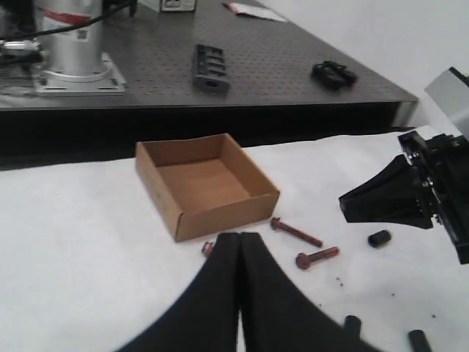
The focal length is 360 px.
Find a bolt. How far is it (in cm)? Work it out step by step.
Location: (275, 224)
Edge pixels: (270, 221), (322, 242)
Apparent size = √((322 - 270)² + (242 - 221)²) = 56 px
Real size ≈ 7.5 cm
Depth = focal length × real size / apparent size = 360 × 7.5 / 56 = 48.2 cm
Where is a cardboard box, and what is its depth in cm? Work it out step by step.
Location: (207, 188)
Edge pixels: (150, 194), (258, 168)
Apparent size = √((258 - 150)² + (194 - 168)²) = 111 px
Real size ≈ 15.5 cm
Depth = focal length × real size / apparent size = 360 × 15.5 / 111 = 50.3 cm
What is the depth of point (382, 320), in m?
0.420
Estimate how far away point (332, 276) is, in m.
0.458
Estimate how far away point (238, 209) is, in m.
0.463
